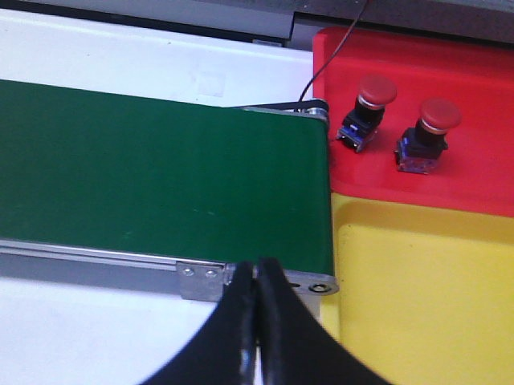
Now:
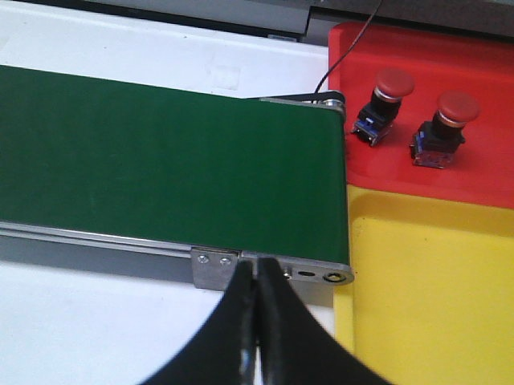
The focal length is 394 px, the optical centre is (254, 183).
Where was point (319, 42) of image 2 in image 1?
[304, 47]
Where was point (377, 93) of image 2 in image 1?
[361, 101]
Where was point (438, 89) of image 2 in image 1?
[422, 93]
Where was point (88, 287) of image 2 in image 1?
[74, 302]
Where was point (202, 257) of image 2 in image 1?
[188, 270]
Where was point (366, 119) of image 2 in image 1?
[350, 125]
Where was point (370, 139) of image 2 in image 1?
[355, 145]
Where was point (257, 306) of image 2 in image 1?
on the gripper
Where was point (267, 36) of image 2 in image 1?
[251, 41]
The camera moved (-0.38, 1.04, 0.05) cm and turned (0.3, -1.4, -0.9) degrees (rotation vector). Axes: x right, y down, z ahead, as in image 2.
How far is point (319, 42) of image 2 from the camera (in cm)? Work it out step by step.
Match in image 1: (304, 47)
Lens distortion: small
Corrected for the turn = (304, 47) rotated by (-0.3, 1.4, 0.9) degrees = (316, 50)
Parallax in y = 50 − 42 = 8 px, too small to triangulate
Depth ≈ 52.9 cm
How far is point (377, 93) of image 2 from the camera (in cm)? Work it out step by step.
Match in image 1: (361, 101)
Lens distortion: small
Corrected for the turn = (361, 101) rotated by (-0.3, 1.4, 0.9) degrees = (373, 104)
Parallax in y = 104 − 93 = 11 px
Pixels from centre = 104 − 183 = -79 px
Depth = (focal length × move down − pixels from centre × move ahead) / parallax = (394 × 1.04 − (-79) × 0.05) / 11 = (409.76 − (-3.95)) / 11 = 413.71 / 11 = 37.6 cm
